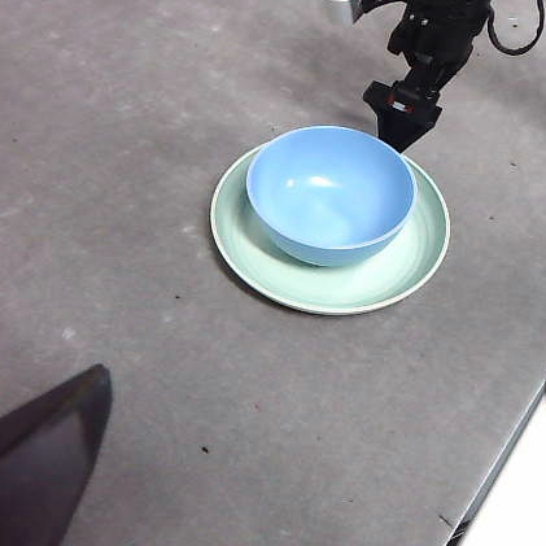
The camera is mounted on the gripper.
Input: The blue bowl at x=332, y=191 stays put; if you carried the green plate at x=418, y=256 there, would you move it right or left across the image?
Output: Left
Input: Does forward motion of 600 mm put the gripper's fingertips on the far side of the point level with the blue bowl at x=332, y=191? Yes or no?
Output: Yes
